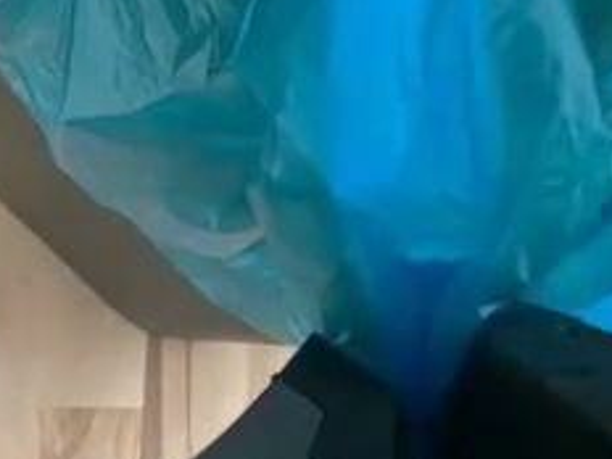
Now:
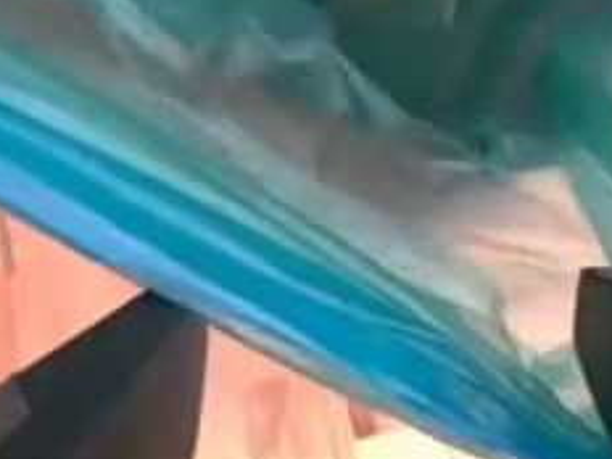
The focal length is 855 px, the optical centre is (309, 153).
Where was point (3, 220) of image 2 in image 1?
out of view
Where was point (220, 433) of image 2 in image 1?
[10, 447]
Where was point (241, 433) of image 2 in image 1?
out of view
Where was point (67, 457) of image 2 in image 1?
on the gripper
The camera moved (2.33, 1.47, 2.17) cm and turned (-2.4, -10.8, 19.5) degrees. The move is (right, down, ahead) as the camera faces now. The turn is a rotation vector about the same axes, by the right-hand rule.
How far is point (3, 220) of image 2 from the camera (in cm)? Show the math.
Same point in image 1: out of view, so can't triangulate
Depth by eye ≈ 35.8 cm
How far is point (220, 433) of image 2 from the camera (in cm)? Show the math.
Same point in image 1: (10, 447)
Lens distortion: small
Without the rotation = (10, 447) rotated by (2.4, 10.8, -19.5) degrees = (283, 451)
Parallax in x = 283 − 220 = 63 px
Pixels from centre = 283 − 309 = -26 px
Depth = (focal length × move right − pixels from centre × move ahead) / parallax = (855 × 2.33 − (-26) × 2.17) / 63 = (1992.15 − (-56.42)) / 63 = 2048.57 / 63 = 32.5 cm
